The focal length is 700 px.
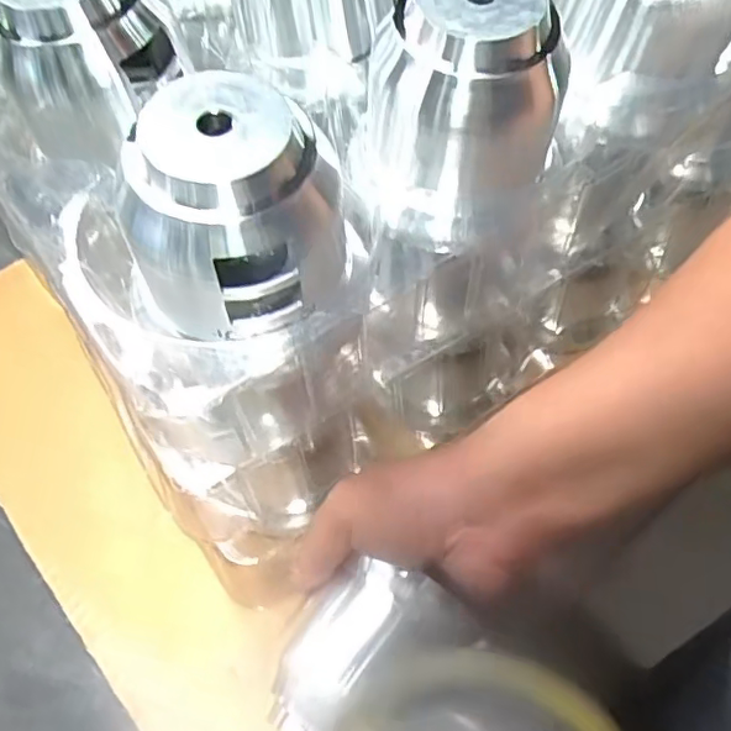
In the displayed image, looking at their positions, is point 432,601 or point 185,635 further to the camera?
point 185,635

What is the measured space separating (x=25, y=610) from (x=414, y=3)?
349mm

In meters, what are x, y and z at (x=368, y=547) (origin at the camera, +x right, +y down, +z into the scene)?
(0.001, 0.072, 0.276)

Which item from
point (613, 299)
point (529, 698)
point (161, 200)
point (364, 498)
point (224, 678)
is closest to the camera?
point (161, 200)

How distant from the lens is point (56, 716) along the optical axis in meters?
0.338

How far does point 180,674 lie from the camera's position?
343mm

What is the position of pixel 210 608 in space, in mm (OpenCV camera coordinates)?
(-80, 125, 359)

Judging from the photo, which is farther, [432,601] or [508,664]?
[432,601]

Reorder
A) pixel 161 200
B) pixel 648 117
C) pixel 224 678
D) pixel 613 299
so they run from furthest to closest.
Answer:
pixel 613 299 > pixel 224 678 > pixel 648 117 > pixel 161 200

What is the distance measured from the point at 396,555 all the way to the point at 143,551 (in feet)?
0.554

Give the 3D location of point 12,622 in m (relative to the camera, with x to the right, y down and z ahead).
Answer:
(-0.187, 0.136, 0.368)

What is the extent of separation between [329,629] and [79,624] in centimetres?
15.4

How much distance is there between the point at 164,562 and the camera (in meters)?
0.371

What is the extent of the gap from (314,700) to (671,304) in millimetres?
204

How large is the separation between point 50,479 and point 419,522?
237mm

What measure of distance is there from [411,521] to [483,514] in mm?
28

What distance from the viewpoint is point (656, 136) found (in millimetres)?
314

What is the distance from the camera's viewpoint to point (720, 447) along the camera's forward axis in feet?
0.824

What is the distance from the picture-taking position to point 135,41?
0.906 feet

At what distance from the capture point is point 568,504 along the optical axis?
256 mm

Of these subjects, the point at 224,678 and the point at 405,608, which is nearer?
the point at 405,608

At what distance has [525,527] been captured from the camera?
26.1 centimetres

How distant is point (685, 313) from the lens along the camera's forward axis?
247mm
